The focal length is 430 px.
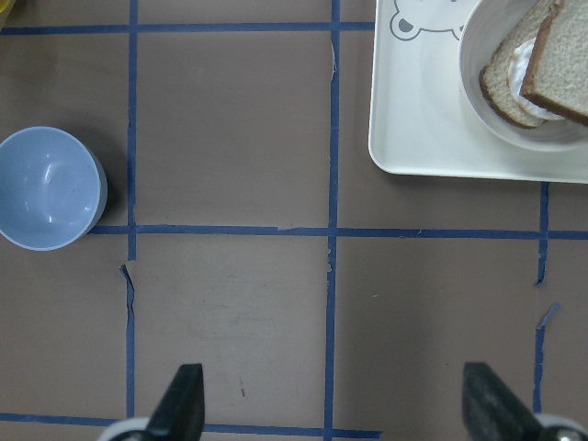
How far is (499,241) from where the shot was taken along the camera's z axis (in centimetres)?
48.6

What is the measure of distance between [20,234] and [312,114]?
358 mm

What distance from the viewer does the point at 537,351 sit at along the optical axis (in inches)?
19.02

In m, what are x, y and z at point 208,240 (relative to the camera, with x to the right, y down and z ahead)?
(-0.105, 0.021, 0.506)

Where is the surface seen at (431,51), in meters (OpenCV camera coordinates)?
(0.154, -0.195, 0.488)

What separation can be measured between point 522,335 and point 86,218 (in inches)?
20.46

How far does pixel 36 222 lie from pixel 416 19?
498 millimetres

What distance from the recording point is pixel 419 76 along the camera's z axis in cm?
48.8

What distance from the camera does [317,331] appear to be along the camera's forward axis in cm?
50.1

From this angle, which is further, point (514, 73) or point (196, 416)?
point (514, 73)

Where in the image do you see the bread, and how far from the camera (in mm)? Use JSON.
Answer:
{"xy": [565, 55], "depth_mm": 436}

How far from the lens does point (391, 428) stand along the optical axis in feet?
1.64

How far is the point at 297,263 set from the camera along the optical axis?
50.1cm

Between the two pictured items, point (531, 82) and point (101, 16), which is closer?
point (531, 82)

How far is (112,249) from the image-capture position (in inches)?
20.15

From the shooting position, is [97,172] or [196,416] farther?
[97,172]

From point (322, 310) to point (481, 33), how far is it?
36.4 centimetres

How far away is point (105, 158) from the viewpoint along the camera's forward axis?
511mm
